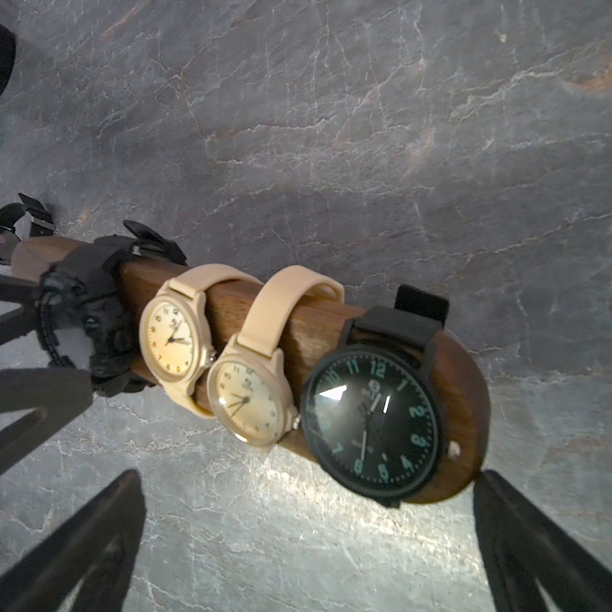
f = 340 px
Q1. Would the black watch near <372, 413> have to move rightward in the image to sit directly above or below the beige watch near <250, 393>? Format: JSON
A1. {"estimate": "no"}

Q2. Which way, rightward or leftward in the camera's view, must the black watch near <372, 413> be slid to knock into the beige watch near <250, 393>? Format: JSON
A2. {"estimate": "leftward"}

